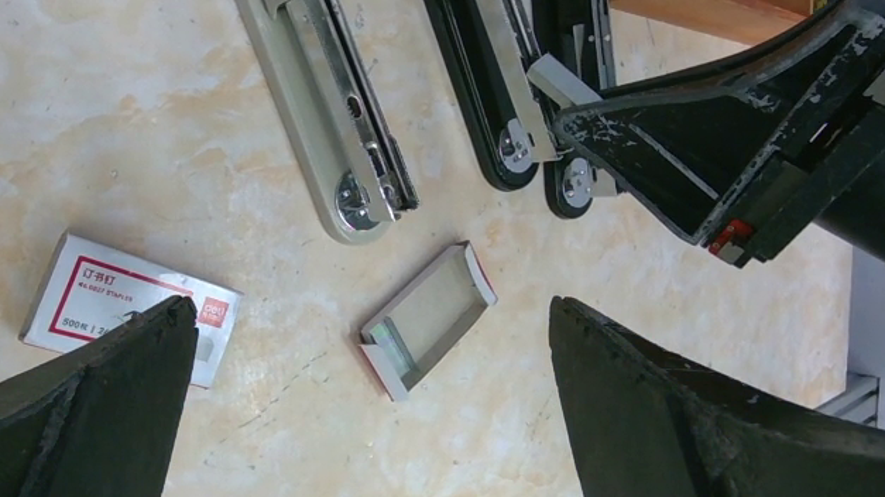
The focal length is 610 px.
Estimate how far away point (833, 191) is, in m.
0.19
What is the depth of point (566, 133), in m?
0.27
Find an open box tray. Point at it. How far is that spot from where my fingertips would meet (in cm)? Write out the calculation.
Where the fingertips would meet: at (371, 314), depth ≈ 14.9 cm
Open box tray: at (426, 316), depth ≈ 30.2 cm
Forward = object depth - fingertip depth = 30.2 - 14.9 = 15.3 cm
Right of the fingertips ≈ 2.7 cm
Down from the fingertips ≈ 2.1 cm
Straight-line distance = sqrt(forward^2 + right^2 + down^2) = sqrt(15.3^2 + 2.7^2 + 2.1^2) = 15.7 cm
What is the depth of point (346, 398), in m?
0.28
